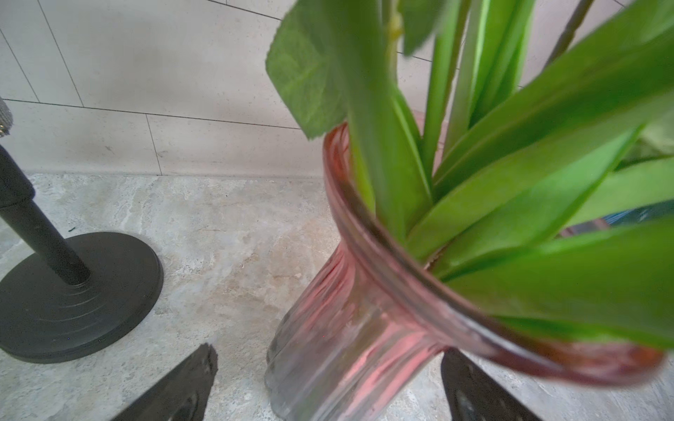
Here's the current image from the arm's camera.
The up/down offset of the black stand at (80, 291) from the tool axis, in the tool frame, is 54 millimetres down.
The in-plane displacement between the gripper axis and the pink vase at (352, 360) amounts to 11 millimetres to the right and 22 millimetres down.
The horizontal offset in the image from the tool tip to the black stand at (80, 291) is 211 millimetres to the left.
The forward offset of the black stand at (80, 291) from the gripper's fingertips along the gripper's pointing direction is 90 millimetres.
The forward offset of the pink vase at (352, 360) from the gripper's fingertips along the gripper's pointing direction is 11 millimetres.
